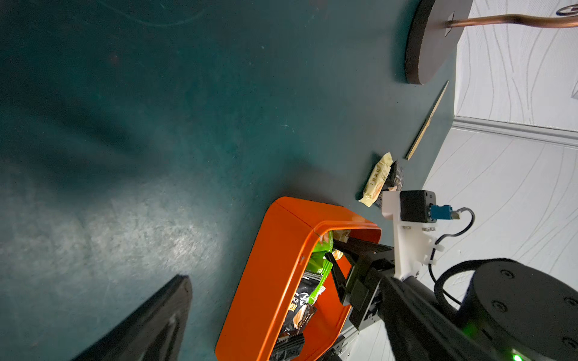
From the fingertips, how far forward (along the gripper axis) is the green packet at pixel x=318, y=259? Tell me briefly.
About 0.119 m.

Suppose you drive the end effector forward by 0.1 m. Would you still come up short of the pale yellow packet at pixel x=375, y=182? Return a boolean.
true

Is the pale yellow packet at pixel x=375, y=182 to the gripper's left or to its right? Tell me briefly.
Right, that's it.

From the wrist camera view, is the green packet at pixel x=318, y=259 on the gripper's left side? Return a boolean.
false

